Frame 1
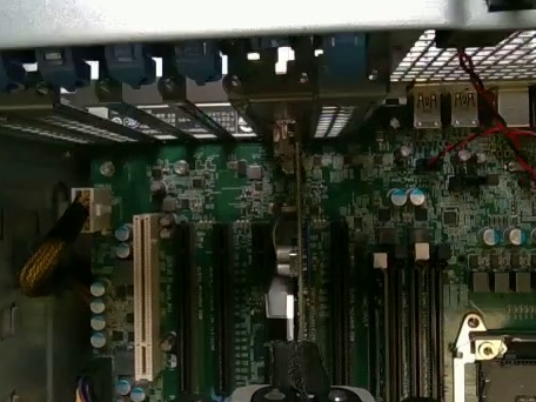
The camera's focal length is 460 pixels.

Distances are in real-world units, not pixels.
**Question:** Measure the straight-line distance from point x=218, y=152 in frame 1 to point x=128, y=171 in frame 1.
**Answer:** 5.1 centimetres.

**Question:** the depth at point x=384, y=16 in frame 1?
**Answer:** 9.5 centimetres.

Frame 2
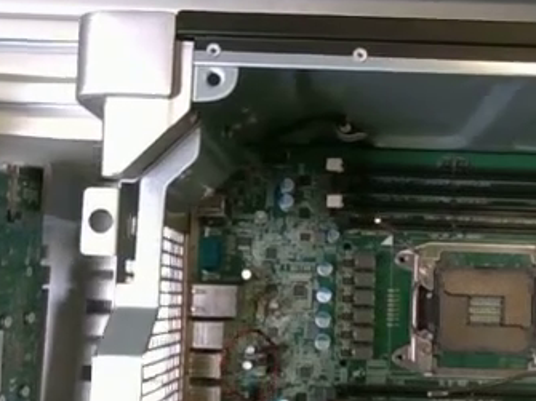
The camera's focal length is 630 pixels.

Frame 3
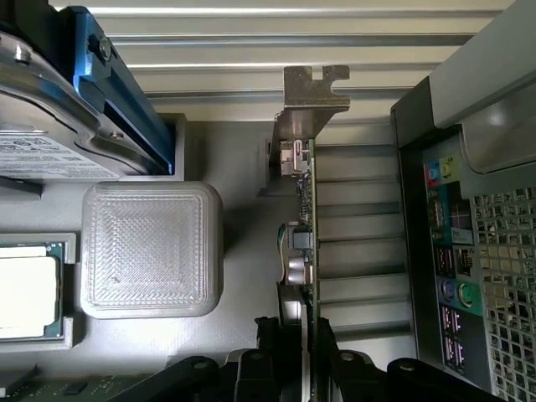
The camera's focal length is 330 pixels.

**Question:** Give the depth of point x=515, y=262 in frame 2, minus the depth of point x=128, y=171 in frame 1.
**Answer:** 9.1 centimetres.

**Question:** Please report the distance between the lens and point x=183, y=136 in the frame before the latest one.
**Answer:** 23.5 centimetres.

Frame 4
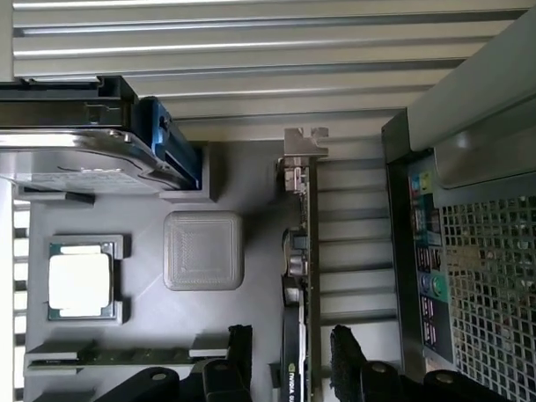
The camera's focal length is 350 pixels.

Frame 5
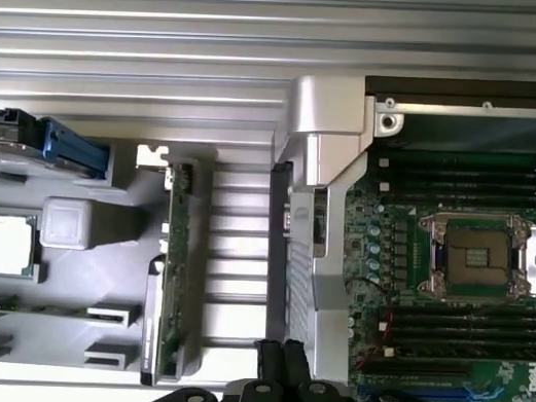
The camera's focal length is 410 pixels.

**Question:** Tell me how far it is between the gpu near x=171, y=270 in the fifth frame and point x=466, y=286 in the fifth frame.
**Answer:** 25.1 centimetres.

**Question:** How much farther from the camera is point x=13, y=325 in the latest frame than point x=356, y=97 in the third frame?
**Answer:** 11.9 centimetres.

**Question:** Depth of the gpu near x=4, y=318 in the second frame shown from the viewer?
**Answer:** 32.7 centimetres.

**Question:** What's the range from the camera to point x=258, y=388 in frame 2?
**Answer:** 35.0 centimetres.

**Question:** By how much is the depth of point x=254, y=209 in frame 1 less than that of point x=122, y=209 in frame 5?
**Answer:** 4.1 centimetres.

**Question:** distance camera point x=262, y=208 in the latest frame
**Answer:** 37.3 centimetres.

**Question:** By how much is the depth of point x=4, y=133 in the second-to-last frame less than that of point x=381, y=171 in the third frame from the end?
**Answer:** 11.1 centimetres.

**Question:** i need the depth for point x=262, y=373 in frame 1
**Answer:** 25.0 centimetres.

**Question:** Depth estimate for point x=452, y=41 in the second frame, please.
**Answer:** 21.7 centimetres.

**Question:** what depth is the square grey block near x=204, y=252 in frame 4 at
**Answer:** 12.2 centimetres.

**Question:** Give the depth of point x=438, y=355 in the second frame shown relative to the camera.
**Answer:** 34.1 centimetres.

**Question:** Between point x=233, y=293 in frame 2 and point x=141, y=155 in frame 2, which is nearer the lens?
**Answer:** Point x=141, y=155 in frame 2.

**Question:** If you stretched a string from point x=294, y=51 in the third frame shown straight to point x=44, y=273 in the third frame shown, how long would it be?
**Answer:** 21.0 centimetres.

